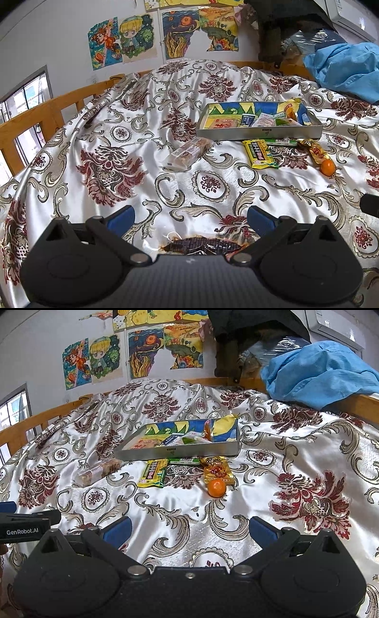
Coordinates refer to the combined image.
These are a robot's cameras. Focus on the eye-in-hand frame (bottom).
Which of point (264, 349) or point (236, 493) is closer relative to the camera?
point (236, 493)

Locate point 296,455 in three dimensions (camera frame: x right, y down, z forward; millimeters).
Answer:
(225, -20, 335)

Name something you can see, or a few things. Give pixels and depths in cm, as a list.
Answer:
- small orange (216,488): 31.6 cm
- gold-red packet (217,470): 37.8 cm
- yellow-green packet (153,475): 40.0 cm
- thin green stick pack (183,460): 44.6 cm

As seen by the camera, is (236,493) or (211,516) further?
(236,493)

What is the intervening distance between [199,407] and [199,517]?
0.61m

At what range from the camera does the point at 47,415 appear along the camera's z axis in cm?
71.3

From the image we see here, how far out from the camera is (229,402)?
2.756 feet

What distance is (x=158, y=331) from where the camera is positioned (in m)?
1.03

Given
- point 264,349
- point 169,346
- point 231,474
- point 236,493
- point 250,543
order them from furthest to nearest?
point 169,346 → point 264,349 → point 231,474 → point 236,493 → point 250,543

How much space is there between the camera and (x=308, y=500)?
25.7 cm

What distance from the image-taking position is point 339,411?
325mm

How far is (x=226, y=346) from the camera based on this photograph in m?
0.80

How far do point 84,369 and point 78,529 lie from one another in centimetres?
134.9

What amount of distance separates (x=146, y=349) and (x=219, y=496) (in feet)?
4.03

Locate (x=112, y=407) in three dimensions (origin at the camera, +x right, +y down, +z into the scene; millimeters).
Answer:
(-366, -272, 776)

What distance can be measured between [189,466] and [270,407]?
0.38 m

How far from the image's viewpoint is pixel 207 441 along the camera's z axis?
17.31 inches

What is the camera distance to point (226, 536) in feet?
0.74
